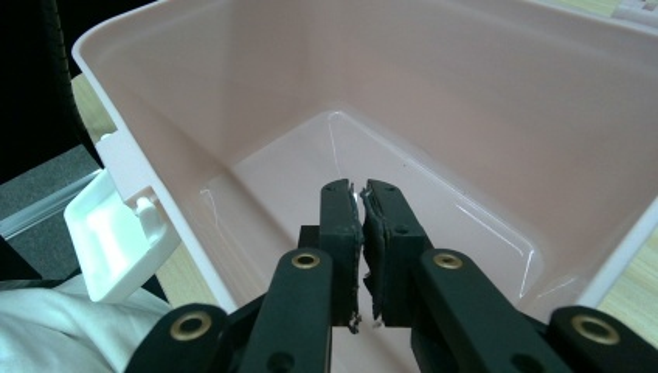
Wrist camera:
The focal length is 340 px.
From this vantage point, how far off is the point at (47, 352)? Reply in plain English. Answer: The depth is 20.0 centimeters.
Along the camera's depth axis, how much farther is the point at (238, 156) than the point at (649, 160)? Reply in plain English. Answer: Roughly 13.7 centimeters farther from the camera.
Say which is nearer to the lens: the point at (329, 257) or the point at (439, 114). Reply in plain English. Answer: The point at (329, 257), by the look of it.
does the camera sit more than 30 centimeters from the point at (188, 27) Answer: Nope
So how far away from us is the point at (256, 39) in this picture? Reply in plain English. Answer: Depth: 22.0 centimeters.
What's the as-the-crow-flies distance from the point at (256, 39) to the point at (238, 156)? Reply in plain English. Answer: It's about 9.2 centimeters.
